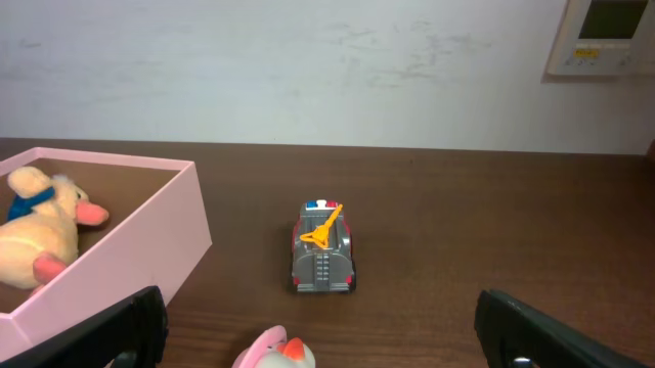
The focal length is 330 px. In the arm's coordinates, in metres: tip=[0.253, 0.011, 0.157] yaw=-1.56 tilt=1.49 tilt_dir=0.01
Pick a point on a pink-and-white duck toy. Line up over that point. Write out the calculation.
Pink-and-white duck toy: pixel (271, 353)
Where the gripper would land: below the picture
Error right in the picture ≈ -0.034 m
Error up in the picture ≈ 0.070 m
Picture right, in the arm's axes = (cos(yaw), sin(yaw)) = (cos(-1.56), sin(-1.56)) = (0.011, -1.000)
Picture up, in the arm's axes = (-sin(yaw), cos(yaw)) = (1.000, 0.011)
Move = error right × picture right + error up × picture up = -0.034 × (0.011, -1.000) + 0.070 × (1.000, 0.011) = (0.070, 0.035) m
Goal = tip + move = (0.253, 0.011) + (0.070, 0.035) = (0.323, 0.046) m
Distance to move = √(0.070² + 0.035²) = 0.078 m
Lined up to begin with (within 0.02 m)? 0.078 ≥ 0.02, so no
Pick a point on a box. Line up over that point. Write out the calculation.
Box: pixel (144, 250)
Where the gripper would land: below the picture
Error right in the picture ≈ -0.141 m
Error up in the picture ≈ 0.134 m
Picture right, in the arm's axes = (cos(yaw), sin(yaw)) = (cos(-1.56), sin(-1.56)) = (0.011, -1.000)
Picture up, in the arm's axes = (-sin(yaw), cos(yaw)) = (1.000, 0.011)
Move = error right × picture right + error up × picture up = -0.141 × (0.011, -1.000) + 0.134 × (1.000, 0.011) = (0.132, 0.142) m
Goal = tip + move = (0.253, 0.011) + (0.132, 0.142) = (0.385, 0.153) m
Distance to move = √(0.132² + 0.142²) = 0.194 m
Lined up to begin with (within 0.02 m)? 0.194 ≥ 0.02, so no
